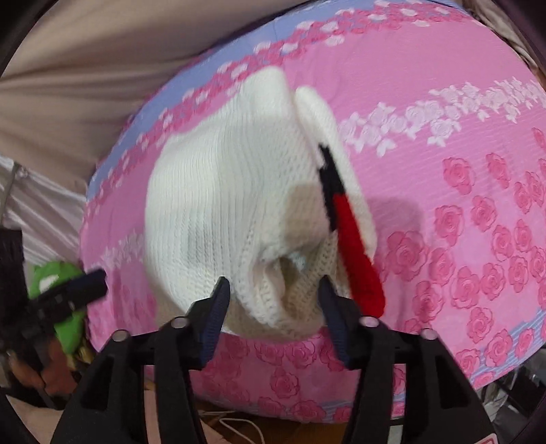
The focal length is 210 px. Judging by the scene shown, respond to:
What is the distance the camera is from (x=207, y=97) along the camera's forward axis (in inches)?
12.88

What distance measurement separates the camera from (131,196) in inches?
14.74

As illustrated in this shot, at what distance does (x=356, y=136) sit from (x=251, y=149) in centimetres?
11.0

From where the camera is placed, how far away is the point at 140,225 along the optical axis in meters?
0.327

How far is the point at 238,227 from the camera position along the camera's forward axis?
0.433 feet

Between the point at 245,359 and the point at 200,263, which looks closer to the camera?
the point at 200,263

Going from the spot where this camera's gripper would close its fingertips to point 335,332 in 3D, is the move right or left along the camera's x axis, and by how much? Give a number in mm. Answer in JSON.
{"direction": "right", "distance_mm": 25}

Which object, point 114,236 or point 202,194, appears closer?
point 202,194

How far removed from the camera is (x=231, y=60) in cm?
33.2

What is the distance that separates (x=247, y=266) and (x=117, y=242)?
1.346ft

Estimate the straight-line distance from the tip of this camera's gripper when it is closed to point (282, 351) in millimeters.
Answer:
85

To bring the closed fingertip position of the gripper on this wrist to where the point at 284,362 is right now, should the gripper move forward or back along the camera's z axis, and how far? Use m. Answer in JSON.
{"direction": "forward", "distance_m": 0.036}

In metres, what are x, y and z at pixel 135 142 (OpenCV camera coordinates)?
(-0.378, -0.238, 0.453)

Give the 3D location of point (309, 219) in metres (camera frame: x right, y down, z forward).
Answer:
(0.019, -0.006, 0.112)

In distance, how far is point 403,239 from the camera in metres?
0.148

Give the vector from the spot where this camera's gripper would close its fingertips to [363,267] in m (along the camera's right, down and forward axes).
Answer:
(0.059, -0.011, 0.002)

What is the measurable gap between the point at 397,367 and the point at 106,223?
63.6 centimetres

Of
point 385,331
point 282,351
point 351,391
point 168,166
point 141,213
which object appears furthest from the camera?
point 141,213

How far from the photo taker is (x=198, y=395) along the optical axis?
0.646 feet

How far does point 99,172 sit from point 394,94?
967mm

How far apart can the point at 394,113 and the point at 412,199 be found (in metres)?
0.097

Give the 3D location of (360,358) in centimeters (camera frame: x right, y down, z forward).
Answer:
(3.0, 4.5, 5.9)

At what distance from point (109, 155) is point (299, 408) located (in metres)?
0.912

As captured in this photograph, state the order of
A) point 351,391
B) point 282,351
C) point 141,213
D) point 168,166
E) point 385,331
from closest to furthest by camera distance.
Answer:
point 385,331, point 351,391, point 282,351, point 168,166, point 141,213

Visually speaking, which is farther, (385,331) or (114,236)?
(114,236)

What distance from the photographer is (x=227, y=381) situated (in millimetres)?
185

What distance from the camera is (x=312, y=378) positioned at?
14.9cm
